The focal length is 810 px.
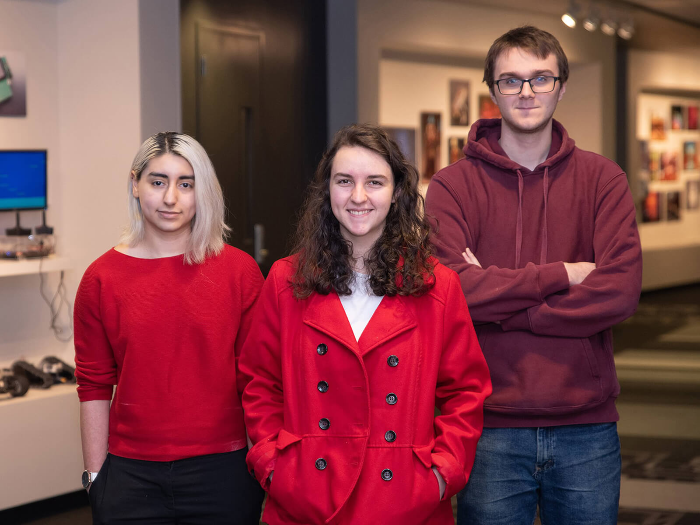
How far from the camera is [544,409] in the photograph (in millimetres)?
2016

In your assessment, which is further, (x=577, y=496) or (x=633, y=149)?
(x=633, y=149)

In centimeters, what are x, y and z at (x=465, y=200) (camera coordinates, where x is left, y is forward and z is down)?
(-31, 215, -16)

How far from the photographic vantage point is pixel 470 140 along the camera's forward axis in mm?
2240

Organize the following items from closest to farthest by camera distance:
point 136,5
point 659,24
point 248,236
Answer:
point 136,5, point 248,236, point 659,24

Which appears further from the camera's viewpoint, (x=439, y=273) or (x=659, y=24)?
(x=659, y=24)

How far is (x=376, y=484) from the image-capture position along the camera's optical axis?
1.76 m

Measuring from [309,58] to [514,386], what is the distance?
162 inches

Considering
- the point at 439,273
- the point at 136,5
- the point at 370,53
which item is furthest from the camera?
the point at 370,53

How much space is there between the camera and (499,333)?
2100mm

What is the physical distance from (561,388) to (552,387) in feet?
0.08

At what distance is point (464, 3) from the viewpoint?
7.82 metres

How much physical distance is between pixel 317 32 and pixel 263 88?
84cm

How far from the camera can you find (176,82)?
171 inches

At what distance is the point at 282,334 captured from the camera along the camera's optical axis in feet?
6.09

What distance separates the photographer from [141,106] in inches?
162

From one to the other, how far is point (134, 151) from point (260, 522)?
77.0 inches

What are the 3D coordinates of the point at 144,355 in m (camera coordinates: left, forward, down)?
(0.52, 2.06, 0.24)

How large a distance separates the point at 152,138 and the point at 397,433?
1.00 m

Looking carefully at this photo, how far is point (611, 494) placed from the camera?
6.72 ft

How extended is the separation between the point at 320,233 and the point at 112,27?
2.82 meters

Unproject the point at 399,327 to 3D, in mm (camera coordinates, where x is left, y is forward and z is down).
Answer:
(-109, 1801, 143)

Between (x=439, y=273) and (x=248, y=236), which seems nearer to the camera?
(x=439, y=273)
